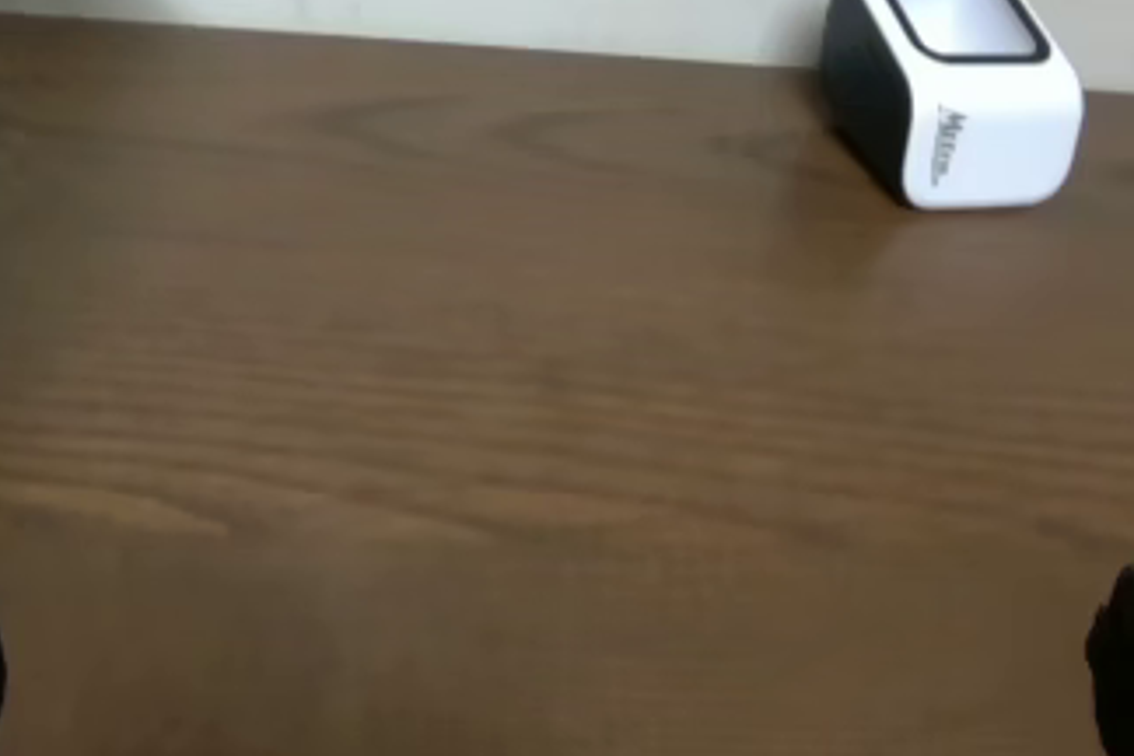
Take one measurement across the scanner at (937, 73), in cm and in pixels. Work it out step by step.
Real size ≈ 11.9 cm
Edges: (817, 73), (1076, 73)
Size in pixels = 1076 - 817 = 259 px
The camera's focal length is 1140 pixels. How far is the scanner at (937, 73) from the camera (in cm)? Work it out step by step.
Depth = focal length × real size / size in pixels = 1140 × 11.9 / 259 = 52.4 cm
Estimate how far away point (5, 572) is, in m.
0.295
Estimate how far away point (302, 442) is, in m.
0.348
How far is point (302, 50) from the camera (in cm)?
58.7
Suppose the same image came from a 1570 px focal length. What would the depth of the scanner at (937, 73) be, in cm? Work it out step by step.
Depth = focal length × real size / size in pixels = 1570 × 11.9 / 259 = 72.1 cm
